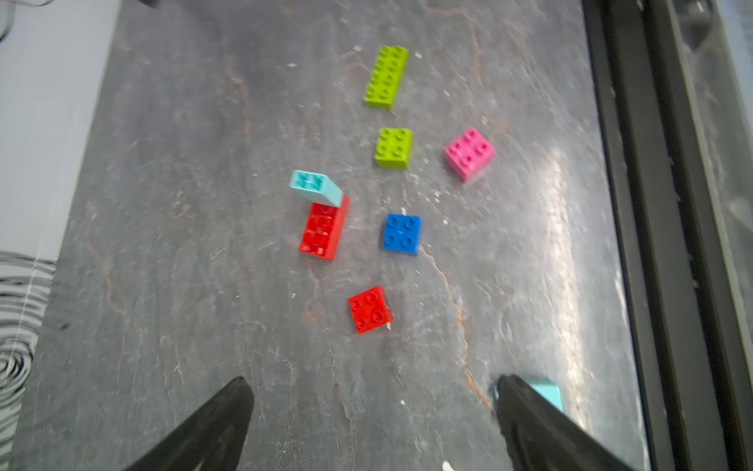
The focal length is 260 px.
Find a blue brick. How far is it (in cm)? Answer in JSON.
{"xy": [404, 226], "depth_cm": 24.1}
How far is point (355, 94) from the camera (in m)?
0.31
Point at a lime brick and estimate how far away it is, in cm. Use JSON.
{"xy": [393, 56], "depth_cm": 29.0}
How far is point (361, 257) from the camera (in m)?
0.27
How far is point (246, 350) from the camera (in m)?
0.28
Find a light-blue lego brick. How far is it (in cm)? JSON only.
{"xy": [317, 188], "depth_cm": 23.2}
